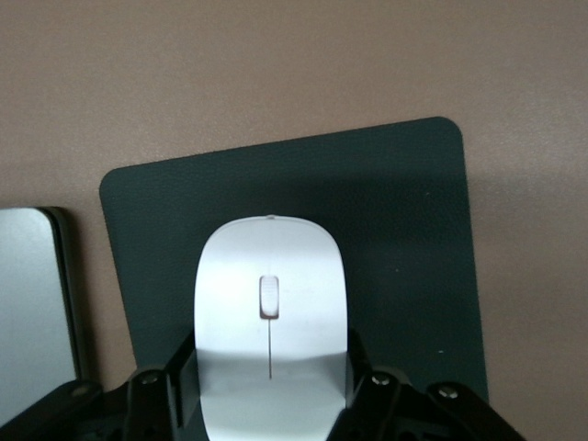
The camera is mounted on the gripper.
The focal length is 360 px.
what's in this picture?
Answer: a computer mouse sits on a pad between the black jaws of a gripper, with part of a flat, round-cornered object at the left edge.
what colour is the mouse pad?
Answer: it's a dark green, almost black.
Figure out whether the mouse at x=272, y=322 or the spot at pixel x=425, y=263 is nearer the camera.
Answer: The mouse at x=272, y=322.
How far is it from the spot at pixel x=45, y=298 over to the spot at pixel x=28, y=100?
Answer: Approx. 0.086 metres.
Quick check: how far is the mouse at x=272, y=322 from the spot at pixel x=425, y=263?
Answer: Approx. 0.078 metres.
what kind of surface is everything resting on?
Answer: it's all on a plain, smooth tan-brown surface, like a tabletop.
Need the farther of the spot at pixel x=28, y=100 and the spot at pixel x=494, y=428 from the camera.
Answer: The spot at pixel x=28, y=100.
